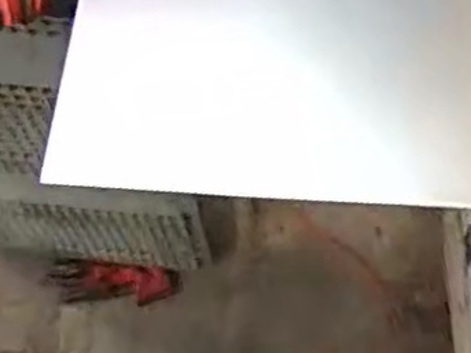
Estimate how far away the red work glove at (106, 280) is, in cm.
139.9
